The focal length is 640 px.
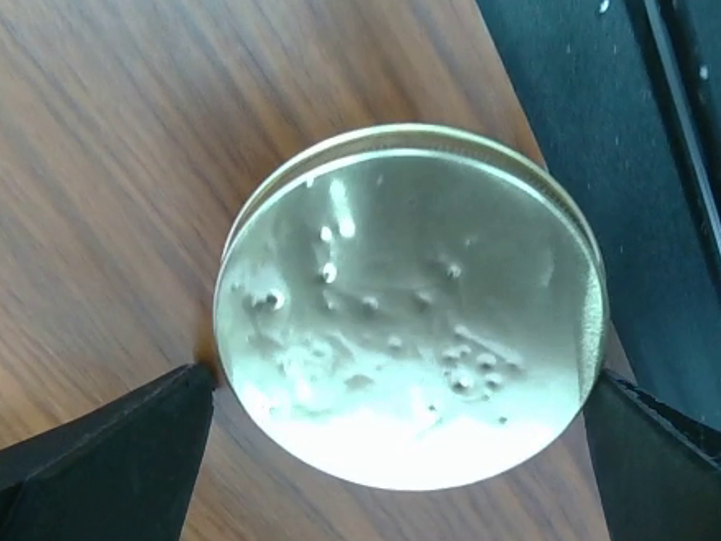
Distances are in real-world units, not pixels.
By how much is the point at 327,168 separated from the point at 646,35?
64 mm

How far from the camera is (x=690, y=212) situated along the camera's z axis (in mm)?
127

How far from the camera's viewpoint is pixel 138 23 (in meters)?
0.121

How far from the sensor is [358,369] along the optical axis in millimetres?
126

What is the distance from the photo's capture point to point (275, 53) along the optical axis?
12.0 centimetres

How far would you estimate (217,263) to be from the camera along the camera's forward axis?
0.141 meters

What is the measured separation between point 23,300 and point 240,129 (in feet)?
0.216

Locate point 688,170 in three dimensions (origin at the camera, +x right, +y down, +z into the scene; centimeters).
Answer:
(6.6, -2.0, 12.3)

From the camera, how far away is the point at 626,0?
0.111 m

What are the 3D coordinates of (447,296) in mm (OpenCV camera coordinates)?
(16, 5, 117)

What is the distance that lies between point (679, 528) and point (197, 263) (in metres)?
0.105

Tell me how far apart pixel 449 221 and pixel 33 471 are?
0.235 ft

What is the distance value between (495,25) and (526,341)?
0.059 meters

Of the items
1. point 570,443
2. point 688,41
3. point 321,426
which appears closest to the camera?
point 688,41

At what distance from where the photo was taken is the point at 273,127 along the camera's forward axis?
12.6 centimetres

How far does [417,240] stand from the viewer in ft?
0.370

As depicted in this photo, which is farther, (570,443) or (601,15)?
(570,443)

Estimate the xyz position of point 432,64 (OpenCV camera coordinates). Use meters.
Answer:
(0.013, -0.038, 0.118)

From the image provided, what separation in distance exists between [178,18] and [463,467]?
0.103 meters

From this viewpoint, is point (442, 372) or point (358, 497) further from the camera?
point (358, 497)

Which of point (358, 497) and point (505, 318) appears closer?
point (505, 318)

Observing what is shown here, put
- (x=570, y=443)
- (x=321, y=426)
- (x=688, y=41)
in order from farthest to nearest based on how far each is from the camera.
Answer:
1. (x=570, y=443)
2. (x=321, y=426)
3. (x=688, y=41)

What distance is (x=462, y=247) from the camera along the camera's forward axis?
112 millimetres
